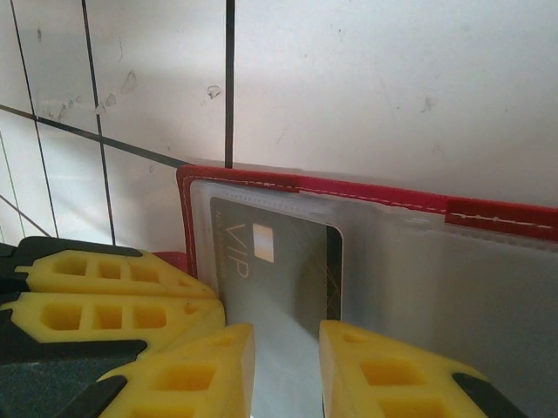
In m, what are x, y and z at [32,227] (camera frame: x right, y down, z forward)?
(-0.229, 0.014, 0.317)

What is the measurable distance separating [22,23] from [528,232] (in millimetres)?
280

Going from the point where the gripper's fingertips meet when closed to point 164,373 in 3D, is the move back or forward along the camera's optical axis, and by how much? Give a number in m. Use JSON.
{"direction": "back", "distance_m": 0.025}

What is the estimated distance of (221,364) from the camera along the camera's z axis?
6.8cm

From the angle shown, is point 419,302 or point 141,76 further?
point 141,76

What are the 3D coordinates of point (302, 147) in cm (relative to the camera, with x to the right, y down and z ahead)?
(0.7, -1.9, 10.0)

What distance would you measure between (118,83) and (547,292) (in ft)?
0.569

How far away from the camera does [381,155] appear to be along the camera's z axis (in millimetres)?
86

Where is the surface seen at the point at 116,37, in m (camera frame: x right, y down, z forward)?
(-0.071, -0.076, 0.149)

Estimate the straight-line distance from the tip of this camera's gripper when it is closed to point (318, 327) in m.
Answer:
0.013

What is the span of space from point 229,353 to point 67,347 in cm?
4.6

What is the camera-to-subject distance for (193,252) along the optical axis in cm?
14.2

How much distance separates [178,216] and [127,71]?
0.221ft

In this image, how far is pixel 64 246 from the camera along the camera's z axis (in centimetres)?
12.2

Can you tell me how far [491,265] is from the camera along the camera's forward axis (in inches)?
2.94

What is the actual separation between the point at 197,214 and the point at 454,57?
9.7 centimetres

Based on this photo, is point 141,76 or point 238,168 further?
point 141,76

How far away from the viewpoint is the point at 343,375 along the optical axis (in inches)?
2.47

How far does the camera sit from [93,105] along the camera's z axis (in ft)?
0.585

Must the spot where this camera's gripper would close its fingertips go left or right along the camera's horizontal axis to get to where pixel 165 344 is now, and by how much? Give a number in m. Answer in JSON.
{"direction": "left", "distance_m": 0.035}

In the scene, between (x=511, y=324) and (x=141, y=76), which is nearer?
(x=511, y=324)

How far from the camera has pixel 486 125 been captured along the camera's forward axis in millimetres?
70

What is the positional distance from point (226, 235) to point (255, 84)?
5.1 centimetres

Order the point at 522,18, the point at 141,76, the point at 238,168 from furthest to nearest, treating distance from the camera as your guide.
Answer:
the point at 141,76
the point at 238,168
the point at 522,18

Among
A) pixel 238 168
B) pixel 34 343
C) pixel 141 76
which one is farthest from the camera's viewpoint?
pixel 141 76

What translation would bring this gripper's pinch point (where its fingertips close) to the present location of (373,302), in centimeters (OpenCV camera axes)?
(2.4, -1.0, 0.0)

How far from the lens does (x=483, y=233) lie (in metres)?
0.074
